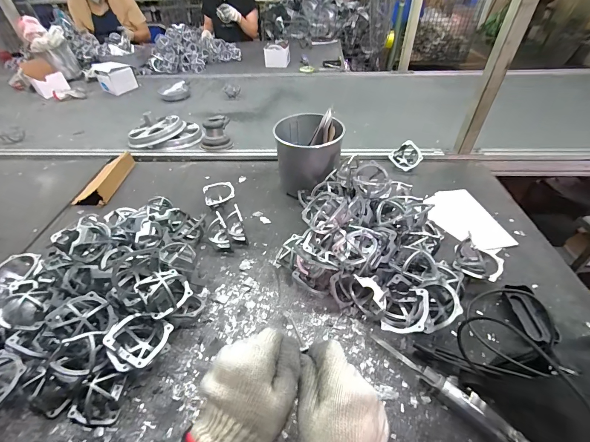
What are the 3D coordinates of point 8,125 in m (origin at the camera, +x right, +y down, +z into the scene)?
(-1.141, -0.381, 1.142)

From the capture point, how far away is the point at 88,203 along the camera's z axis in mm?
792

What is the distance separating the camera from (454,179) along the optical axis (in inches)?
34.05

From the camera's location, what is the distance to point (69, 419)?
0.431m

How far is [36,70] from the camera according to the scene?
1428 millimetres

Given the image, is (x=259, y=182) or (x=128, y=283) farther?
(x=259, y=182)

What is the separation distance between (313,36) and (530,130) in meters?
1.798

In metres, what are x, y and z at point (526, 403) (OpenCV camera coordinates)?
(0.333, 0.262, 0.412)

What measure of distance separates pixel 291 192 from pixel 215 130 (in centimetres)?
40.1

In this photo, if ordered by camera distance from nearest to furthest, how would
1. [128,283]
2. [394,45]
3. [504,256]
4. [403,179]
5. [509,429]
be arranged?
1. [509,429]
2. [128,283]
3. [504,256]
4. [403,179]
5. [394,45]

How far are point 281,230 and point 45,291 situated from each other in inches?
18.84

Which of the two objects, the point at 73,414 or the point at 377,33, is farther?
the point at 377,33

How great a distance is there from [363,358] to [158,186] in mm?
747

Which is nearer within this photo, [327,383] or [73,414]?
[327,383]

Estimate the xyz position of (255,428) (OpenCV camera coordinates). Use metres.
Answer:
(-0.038, 0.198, 0.274)

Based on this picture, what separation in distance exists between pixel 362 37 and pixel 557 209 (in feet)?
6.319

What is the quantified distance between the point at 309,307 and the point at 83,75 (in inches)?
72.94

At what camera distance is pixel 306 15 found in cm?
237.5

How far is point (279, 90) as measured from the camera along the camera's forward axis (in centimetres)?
142.8

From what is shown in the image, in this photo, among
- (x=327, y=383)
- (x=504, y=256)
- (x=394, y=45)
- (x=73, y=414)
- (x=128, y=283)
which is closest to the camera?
(x=327, y=383)

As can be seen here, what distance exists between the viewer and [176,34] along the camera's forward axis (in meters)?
1.759

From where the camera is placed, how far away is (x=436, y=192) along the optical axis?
818mm

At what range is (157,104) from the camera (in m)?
1.337
